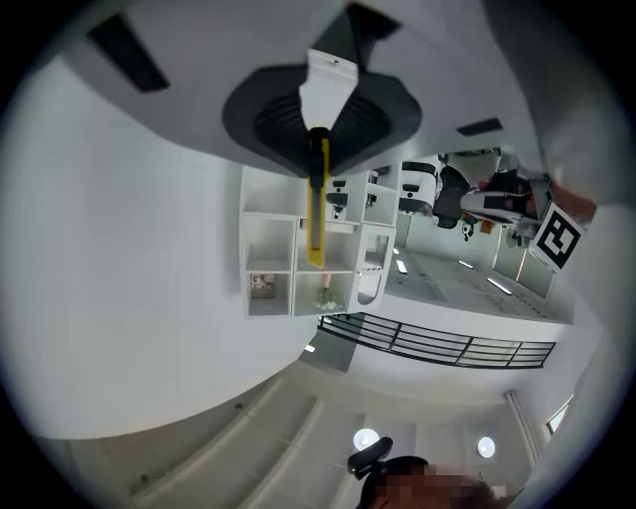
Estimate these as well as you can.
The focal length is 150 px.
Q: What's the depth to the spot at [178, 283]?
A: 0.63 m.
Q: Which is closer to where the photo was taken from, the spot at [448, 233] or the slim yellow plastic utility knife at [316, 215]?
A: The slim yellow plastic utility knife at [316, 215].
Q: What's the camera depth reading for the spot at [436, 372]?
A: 2.26 m.
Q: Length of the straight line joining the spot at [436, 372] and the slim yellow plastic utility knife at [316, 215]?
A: 4.33 m.
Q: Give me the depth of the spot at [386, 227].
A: 0.96 m.
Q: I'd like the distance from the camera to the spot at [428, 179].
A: 1.18 m.
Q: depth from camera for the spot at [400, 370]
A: 2.63 m.
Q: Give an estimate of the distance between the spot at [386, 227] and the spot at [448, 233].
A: 6.94 m.
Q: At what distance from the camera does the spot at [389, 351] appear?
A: 2.55 m.
